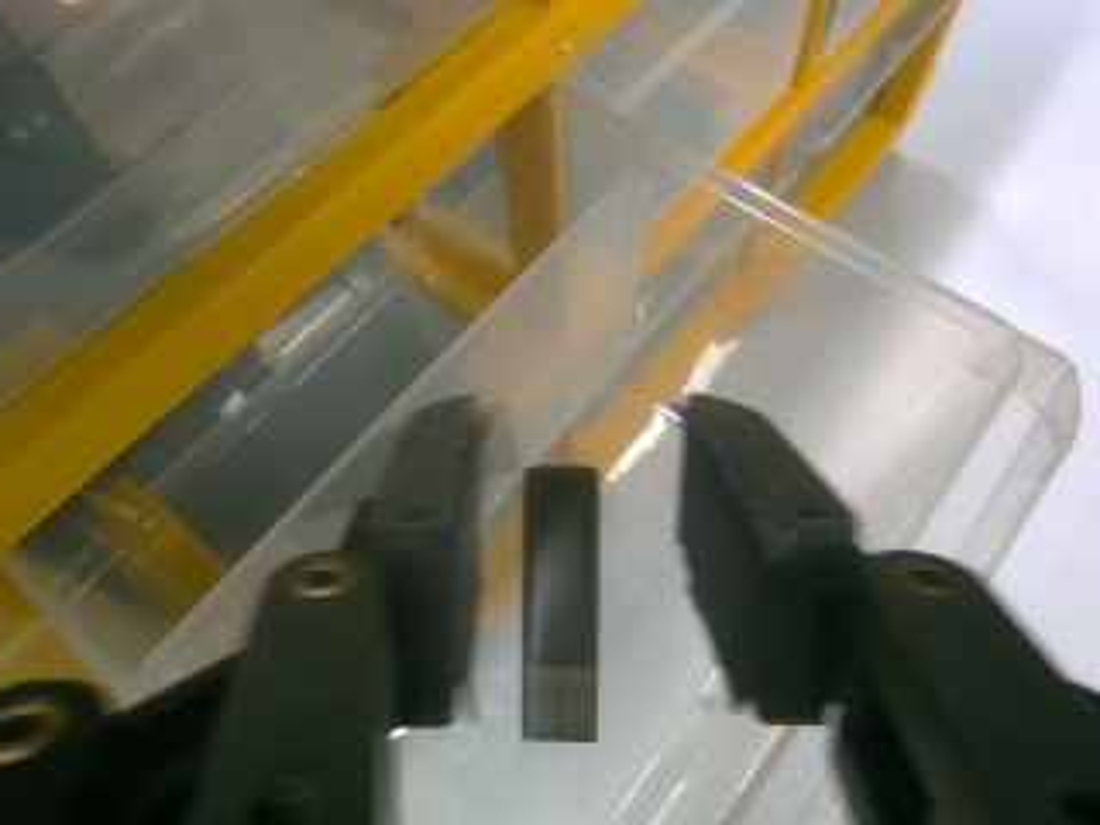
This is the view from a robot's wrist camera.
The width across the small dark rectangular block works out to 16 millimetres.
Measured end to end, the small dark rectangular block is approximately 59 millimetres.
The depth at the small dark rectangular block is 162 millimetres.
